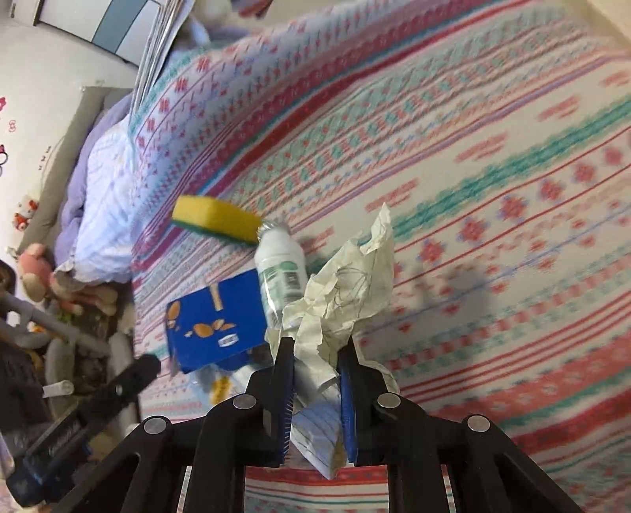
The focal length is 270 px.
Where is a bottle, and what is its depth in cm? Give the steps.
Position in the image: (279, 257)
Opposite edges: (258, 276), (305, 268)
Size in pixels = √((305 - 258)² + (276 - 268)²) = 48 px
Actual size ≈ 2.8 cm
Distance from the camera = focal length × actual size / size in pixels = 270 × 2.8 / 48 = 15.8 cm
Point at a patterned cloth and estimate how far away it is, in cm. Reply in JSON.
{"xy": [480, 118], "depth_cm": 13.8}
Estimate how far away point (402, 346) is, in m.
0.15
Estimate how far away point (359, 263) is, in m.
0.11
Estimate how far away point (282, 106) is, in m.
0.22
